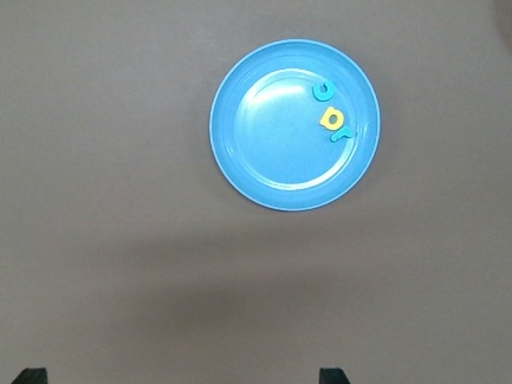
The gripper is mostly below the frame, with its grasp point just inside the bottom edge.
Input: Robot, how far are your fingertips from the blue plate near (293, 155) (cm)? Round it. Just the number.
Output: 42
